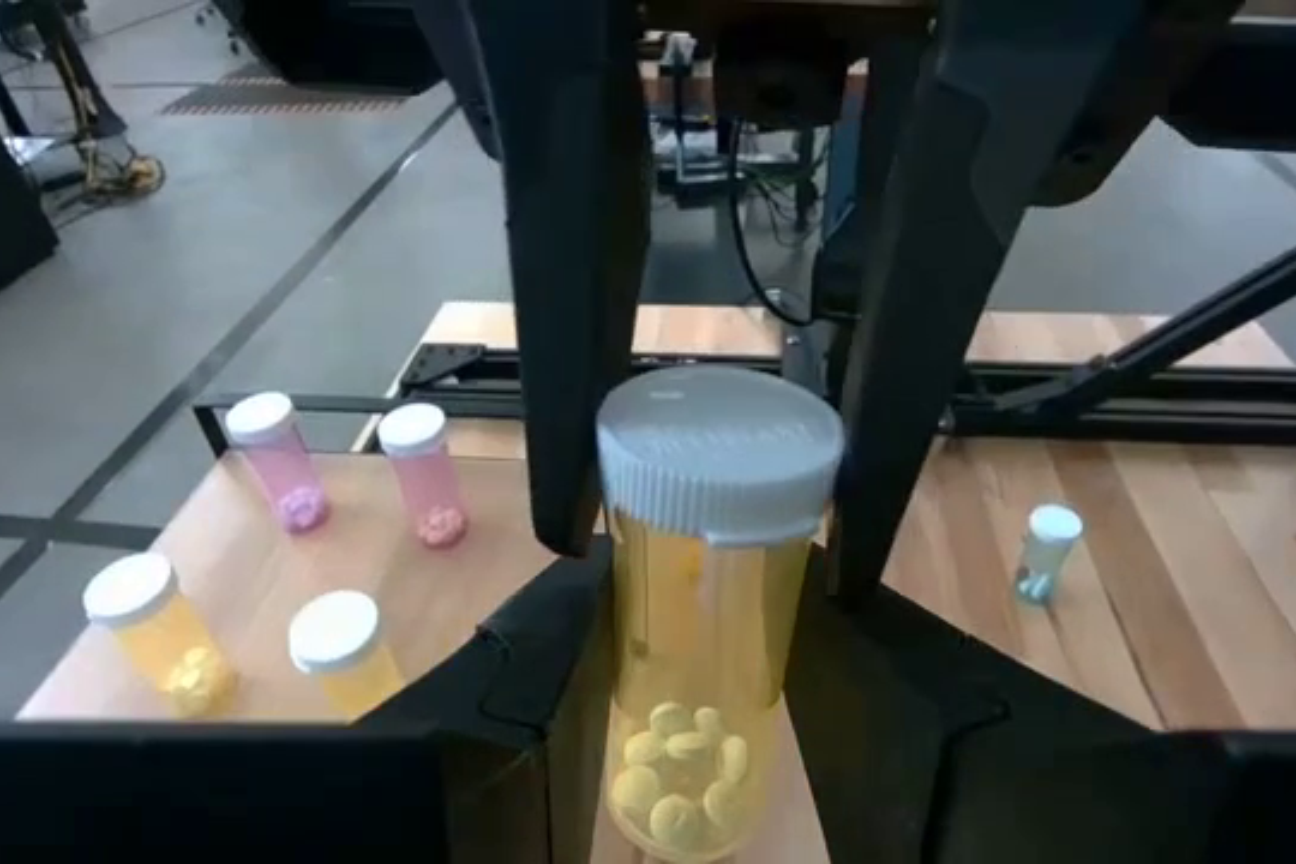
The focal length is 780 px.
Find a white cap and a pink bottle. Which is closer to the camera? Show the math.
White cap: at (718, 440), depth ≈ 8.5 cm
Pink bottle: at (260, 418), depth ≈ 32.0 cm
Compare the depths: 8.5 < 32.0
Answer: white cap
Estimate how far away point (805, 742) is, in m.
0.091
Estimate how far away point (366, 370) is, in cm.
216.3
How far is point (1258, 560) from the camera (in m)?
0.476
